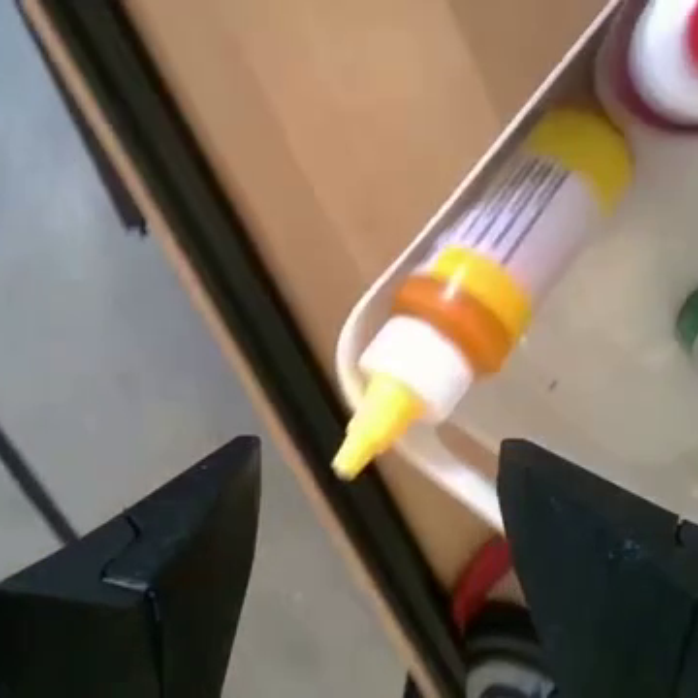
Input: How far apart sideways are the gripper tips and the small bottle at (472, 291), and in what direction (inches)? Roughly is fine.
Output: Right: 1 in
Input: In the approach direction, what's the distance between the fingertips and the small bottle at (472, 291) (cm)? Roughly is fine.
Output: 5 cm
